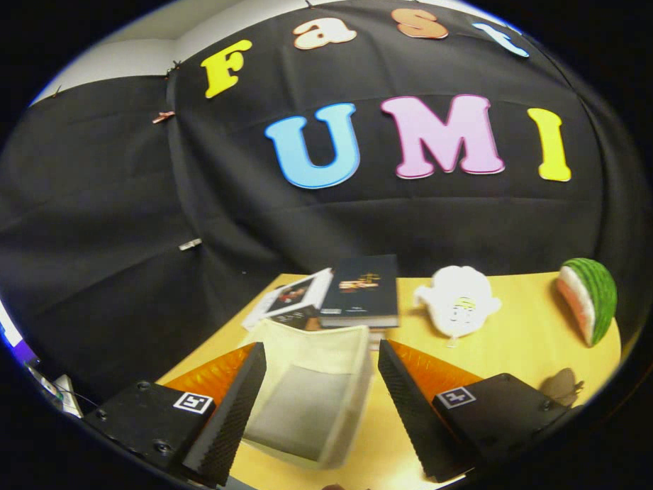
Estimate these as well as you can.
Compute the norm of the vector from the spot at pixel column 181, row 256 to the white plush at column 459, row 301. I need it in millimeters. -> 994 millimeters
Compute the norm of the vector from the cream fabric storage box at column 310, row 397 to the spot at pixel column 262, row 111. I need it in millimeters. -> 965 millimeters
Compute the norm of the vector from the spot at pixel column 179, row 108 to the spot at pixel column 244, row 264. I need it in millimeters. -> 948 millimeters
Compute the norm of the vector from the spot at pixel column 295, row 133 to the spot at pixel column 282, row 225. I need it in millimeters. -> 382 millimeters
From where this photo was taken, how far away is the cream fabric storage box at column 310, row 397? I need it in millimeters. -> 332 millimeters
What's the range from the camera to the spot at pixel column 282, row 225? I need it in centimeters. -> 84.2 centimeters
